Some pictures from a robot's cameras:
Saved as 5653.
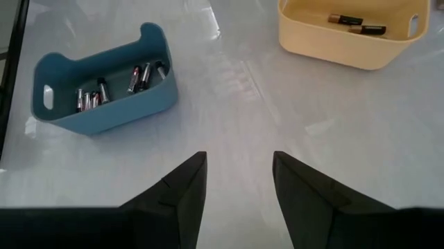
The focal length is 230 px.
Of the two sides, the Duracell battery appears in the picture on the right.
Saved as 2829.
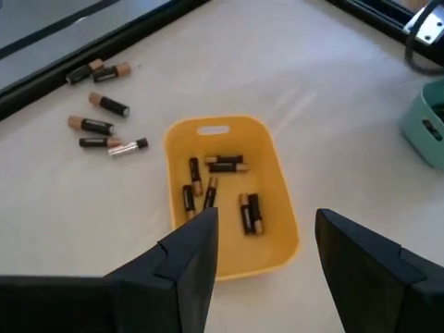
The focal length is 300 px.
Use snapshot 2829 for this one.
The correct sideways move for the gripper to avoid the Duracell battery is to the right.
